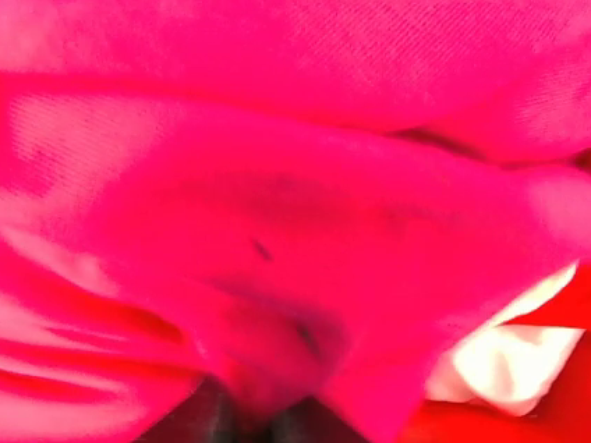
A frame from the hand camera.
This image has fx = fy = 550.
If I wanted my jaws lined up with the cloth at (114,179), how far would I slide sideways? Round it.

left by 1 inch

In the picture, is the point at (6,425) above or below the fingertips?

below

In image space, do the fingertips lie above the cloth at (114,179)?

no

